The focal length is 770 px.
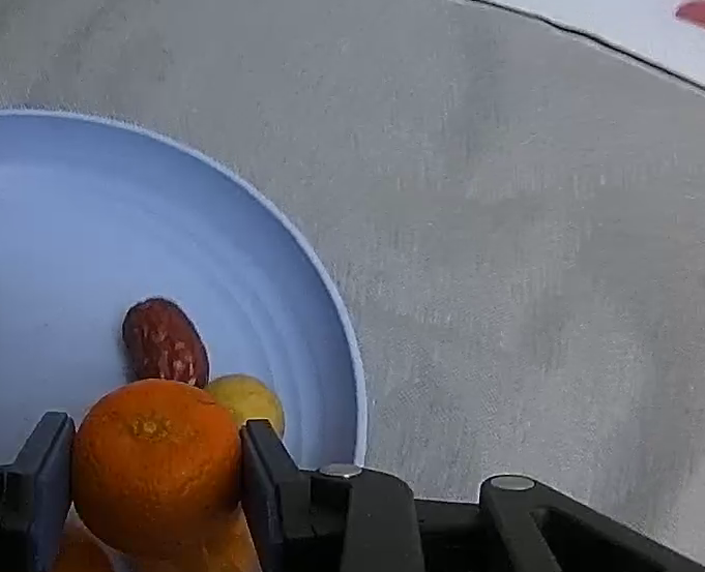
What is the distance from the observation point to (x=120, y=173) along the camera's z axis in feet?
0.785

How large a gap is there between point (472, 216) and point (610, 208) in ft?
0.213

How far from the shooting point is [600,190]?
31.0cm

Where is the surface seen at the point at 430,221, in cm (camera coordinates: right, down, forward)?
(2.8, -2.3, 27.9)

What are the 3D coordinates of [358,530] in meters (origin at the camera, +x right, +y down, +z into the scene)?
(0.002, 0.028, 0.087)

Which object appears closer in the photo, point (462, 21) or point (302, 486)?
point (302, 486)

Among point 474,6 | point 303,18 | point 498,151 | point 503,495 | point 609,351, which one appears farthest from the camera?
point 474,6

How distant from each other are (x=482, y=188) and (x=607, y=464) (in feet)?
0.386

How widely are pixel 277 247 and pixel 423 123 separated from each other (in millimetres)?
115

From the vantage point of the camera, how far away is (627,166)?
0.323 metres

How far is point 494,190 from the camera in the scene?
296 mm

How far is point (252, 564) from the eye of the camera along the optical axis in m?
0.163

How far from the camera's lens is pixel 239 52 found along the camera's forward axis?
0.319m

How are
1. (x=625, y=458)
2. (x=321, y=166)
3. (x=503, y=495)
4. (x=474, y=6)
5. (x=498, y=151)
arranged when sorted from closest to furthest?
1. (x=503, y=495)
2. (x=625, y=458)
3. (x=321, y=166)
4. (x=498, y=151)
5. (x=474, y=6)

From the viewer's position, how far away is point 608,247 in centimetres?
28.9

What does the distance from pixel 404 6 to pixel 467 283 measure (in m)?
0.169

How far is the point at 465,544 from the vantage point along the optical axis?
0.316ft

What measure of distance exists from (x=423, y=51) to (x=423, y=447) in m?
0.198

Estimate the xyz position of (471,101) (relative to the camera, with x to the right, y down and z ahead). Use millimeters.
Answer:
(54, -79, 329)

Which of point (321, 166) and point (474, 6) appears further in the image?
point (474, 6)

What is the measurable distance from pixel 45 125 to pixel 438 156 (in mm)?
150

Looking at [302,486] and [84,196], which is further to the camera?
[84,196]

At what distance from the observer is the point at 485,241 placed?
10.96 inches
